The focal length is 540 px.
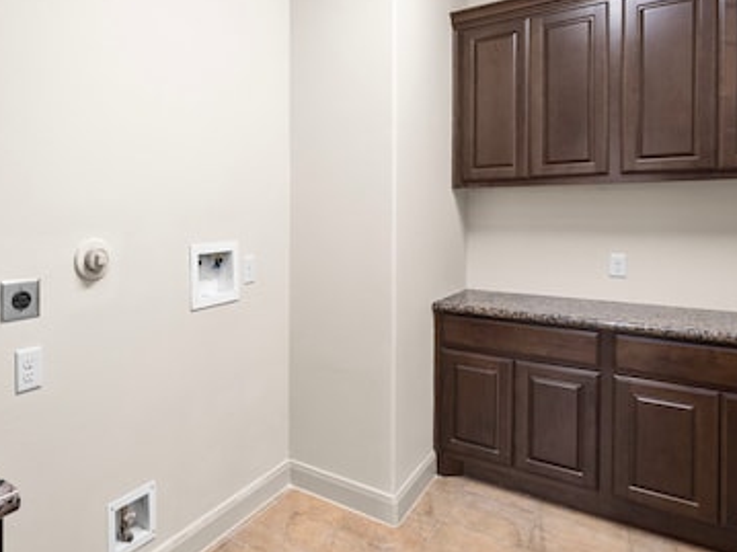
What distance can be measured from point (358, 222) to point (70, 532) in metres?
1.59

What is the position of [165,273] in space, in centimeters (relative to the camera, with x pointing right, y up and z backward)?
(-75, 1, -186)

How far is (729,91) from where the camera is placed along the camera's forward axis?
2532mm

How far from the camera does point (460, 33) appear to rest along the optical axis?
2948 mm

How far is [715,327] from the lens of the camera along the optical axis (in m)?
2.51

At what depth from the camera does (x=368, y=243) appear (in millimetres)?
2417

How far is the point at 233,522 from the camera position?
2309 mm

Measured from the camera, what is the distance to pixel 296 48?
8.11ft

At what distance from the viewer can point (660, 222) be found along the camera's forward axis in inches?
117

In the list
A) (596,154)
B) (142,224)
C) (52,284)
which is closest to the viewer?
(52,284)

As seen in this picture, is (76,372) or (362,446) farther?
(362,446)

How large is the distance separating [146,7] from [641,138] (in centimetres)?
223

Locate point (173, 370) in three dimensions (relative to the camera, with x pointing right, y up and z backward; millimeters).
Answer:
(-739, -351, -1947)

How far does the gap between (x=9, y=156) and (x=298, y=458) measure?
194 centimetres

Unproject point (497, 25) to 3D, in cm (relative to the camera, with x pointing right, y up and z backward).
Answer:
(64, 131, -286)

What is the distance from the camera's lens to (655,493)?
2.58m

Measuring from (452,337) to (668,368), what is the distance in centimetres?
87

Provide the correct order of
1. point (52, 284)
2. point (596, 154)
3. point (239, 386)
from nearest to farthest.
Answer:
point (52, 284), point (239, 386), point (596, 154)

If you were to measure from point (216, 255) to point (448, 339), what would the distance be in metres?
1.30

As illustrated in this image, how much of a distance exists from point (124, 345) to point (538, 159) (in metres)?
2.17

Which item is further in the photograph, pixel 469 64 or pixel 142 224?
pixel 469 64

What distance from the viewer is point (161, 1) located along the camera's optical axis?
5.66 feet
